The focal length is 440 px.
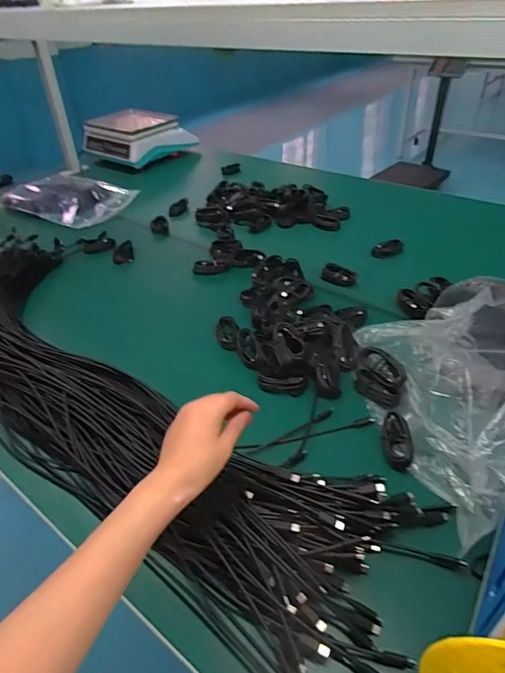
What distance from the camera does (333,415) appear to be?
0.613 metres

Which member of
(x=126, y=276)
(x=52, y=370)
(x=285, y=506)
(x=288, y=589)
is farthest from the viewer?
(x=126, y=276)

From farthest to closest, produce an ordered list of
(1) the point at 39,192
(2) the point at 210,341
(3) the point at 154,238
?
(1) the point at 39,192 > (3) the point at 154,238 > (2) the point at 210,341

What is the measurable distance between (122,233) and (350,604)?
90.9 centimetres

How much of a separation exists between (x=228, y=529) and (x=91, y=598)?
16.3 centimetres

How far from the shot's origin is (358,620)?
0.414 meters

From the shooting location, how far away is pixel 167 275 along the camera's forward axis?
3.125 feet

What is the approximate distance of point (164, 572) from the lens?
1.475 feet

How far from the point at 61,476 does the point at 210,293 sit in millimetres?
459

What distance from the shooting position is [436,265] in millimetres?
902

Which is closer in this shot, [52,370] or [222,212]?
[52,370]

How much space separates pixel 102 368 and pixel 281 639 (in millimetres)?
458

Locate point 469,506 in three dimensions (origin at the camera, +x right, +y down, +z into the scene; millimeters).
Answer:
(244, 191, 493)

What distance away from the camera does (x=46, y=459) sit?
573 mm

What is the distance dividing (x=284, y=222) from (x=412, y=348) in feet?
1.749

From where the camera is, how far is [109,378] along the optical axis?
68.1cm

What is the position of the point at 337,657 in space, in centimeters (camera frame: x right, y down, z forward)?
(7.6, 28.7, 39.1)

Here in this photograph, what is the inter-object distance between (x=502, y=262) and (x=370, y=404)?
462mm

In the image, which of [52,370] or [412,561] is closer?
[412,561]

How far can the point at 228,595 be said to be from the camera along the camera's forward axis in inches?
17.01

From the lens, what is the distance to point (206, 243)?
1041 millimetres

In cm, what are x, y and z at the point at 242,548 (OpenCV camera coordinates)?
(-1.0, 21.6, 44.4)

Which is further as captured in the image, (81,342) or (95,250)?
(95,250)
